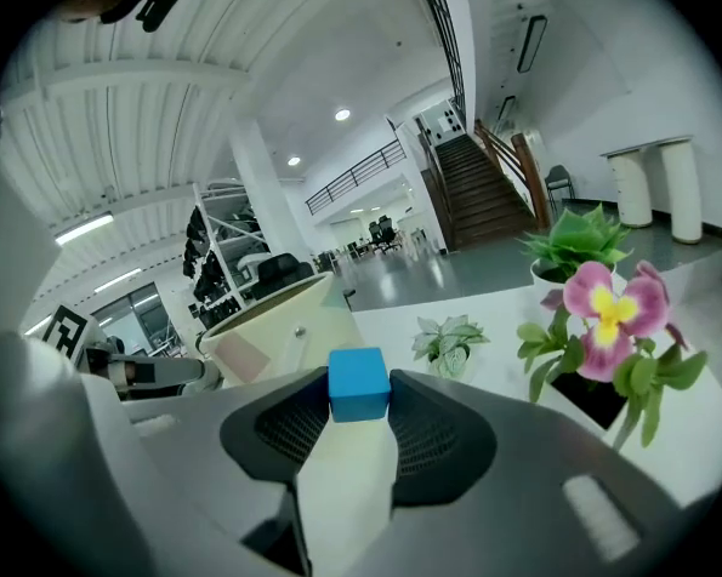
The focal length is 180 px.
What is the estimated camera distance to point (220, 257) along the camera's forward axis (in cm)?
122.2

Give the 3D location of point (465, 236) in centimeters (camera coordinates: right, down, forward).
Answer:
(155.1, -75.7, 244.4)

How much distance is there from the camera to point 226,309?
1548 mm

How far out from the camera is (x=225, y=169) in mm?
1804

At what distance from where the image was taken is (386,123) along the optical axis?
4.341 metres

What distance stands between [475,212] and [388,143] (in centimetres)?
392.0

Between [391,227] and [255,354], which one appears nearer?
[255,354]

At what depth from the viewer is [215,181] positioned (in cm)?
126.0

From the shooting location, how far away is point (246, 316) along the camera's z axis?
10.08 inches

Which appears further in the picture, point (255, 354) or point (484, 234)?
point (484, 234)

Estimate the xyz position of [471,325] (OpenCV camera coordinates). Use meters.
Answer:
(0.121, 0.042, 0.183)

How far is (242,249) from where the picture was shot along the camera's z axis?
1698 mm

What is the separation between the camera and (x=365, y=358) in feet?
0.340

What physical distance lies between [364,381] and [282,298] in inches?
9.30

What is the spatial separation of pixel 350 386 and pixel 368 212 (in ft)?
20.118

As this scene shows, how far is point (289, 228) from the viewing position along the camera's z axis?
4.918 feet

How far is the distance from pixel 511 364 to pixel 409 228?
2.872 metres

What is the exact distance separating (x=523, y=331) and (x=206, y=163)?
2.920m

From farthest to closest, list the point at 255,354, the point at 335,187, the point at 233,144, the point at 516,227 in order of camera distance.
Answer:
1. the point at 335,187
2. the point at 516,227
3. the point at 233,144
4. the point at 255,354

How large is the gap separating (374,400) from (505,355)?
0.213m

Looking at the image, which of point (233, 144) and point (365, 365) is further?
point (233, 144)

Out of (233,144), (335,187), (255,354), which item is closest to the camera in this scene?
(255,354)

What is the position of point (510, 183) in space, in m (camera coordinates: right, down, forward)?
(2.471, -1.712, 2.254)
